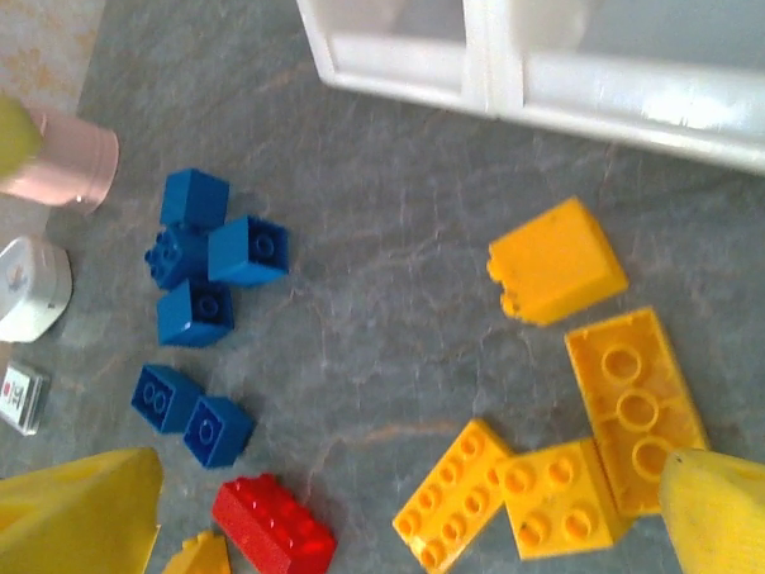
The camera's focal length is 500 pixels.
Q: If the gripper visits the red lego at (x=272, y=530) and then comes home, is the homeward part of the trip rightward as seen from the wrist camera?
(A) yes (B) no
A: A
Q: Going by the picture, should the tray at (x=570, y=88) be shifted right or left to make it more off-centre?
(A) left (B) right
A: B
